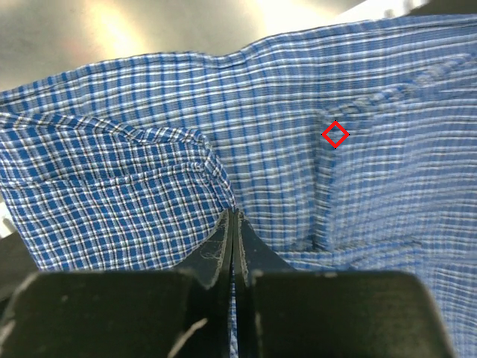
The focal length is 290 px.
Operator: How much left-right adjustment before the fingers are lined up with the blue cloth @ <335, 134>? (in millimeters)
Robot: right by 53 mm
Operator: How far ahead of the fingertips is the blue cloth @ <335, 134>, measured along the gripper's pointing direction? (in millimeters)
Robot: 33 mm
